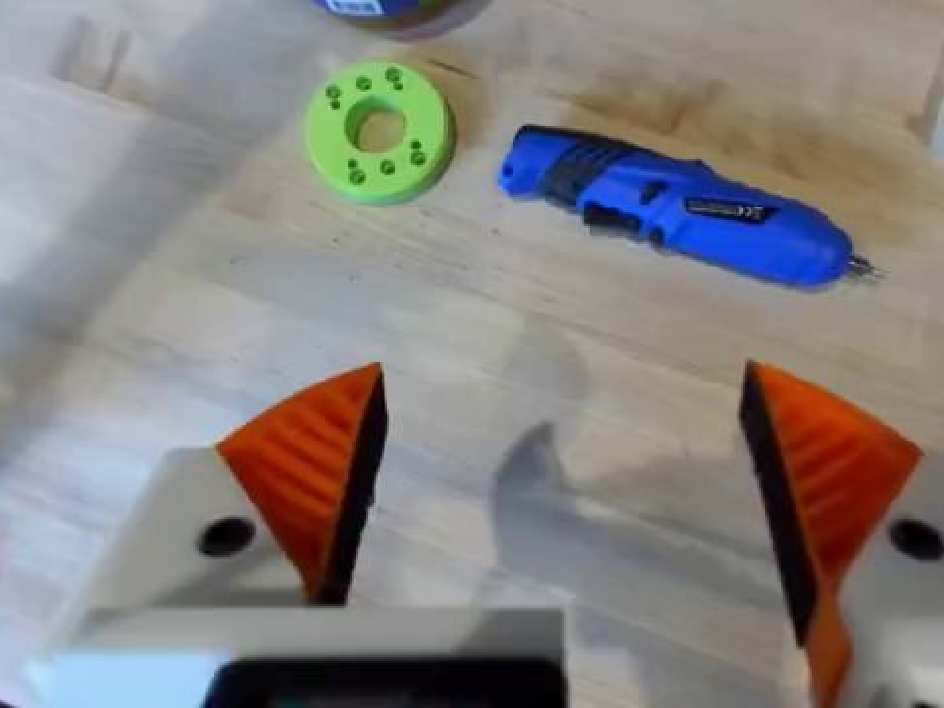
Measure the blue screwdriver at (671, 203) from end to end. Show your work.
Real size ≈ 22.3 cm
Edges: (508, 157), (867, 259)
Size in the image = √((867 - 508)² + (259 - 157)²) = 373 px
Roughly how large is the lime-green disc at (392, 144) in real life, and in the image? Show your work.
Real size ≈ 9.1 cm
Edges: (329, 81), (432, 184)
Size in the image = √((432 - 329)² + (184 - 81)²) = 146 px
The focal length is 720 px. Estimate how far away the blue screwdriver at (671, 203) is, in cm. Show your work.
Depth = focal length · real size / size in the image = 720 · 22.3 / 373 = 43.0 cm
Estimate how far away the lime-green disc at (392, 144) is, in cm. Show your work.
Depth = focal length · real size / size in the image = 720 · 9.1 / 146 = 44.9 cm
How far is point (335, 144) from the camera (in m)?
0.437
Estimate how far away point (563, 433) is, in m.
0.425
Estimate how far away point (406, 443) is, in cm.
42.9
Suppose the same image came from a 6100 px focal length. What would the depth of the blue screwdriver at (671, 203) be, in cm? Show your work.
Depth = focal length · real size / size in the image = 6100 · 22.3 / 373 = 364.7 cm
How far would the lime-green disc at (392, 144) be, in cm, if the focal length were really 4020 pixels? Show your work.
Depth = focal length · real size / size in the image = 4020 · 9.1 / 146 = 250.6 cm
